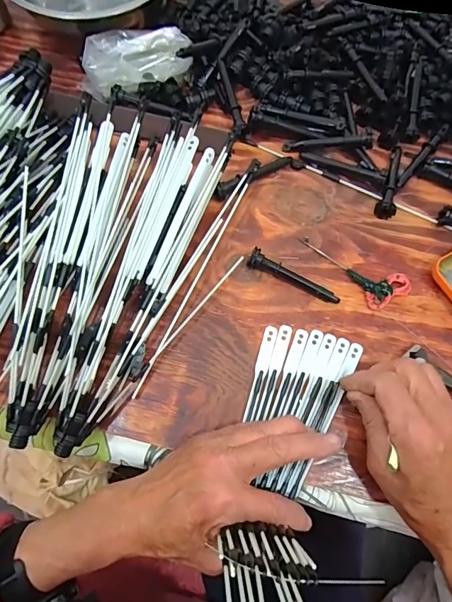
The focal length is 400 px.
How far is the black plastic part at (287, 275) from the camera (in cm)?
37.9
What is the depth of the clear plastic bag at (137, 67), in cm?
44.7
